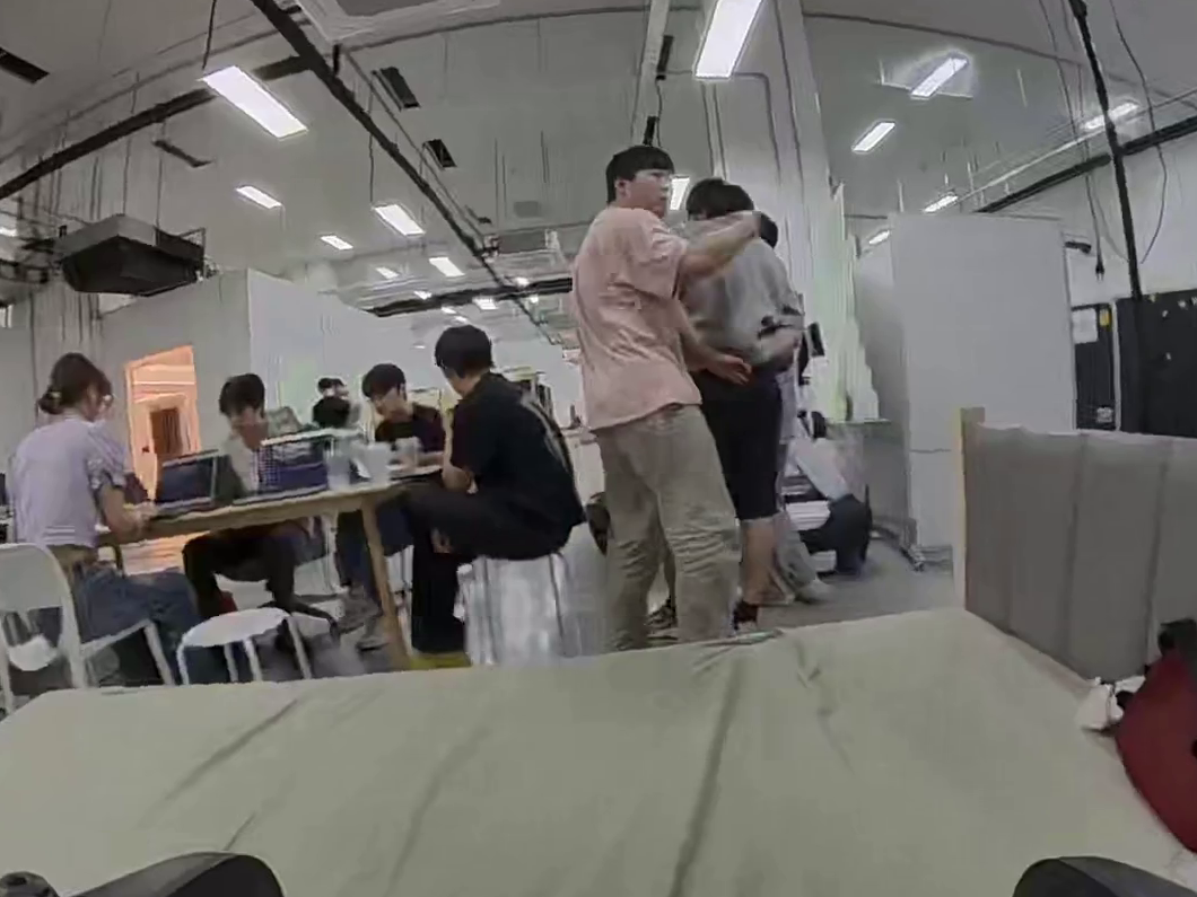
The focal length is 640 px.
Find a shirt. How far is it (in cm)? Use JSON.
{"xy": [626, 264], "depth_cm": 174.1}
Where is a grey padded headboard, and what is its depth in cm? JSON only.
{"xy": [1130, 522], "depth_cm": 68.0}
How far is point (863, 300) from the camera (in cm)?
352.9
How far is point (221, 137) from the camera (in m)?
5.038
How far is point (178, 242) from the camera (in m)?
5.160
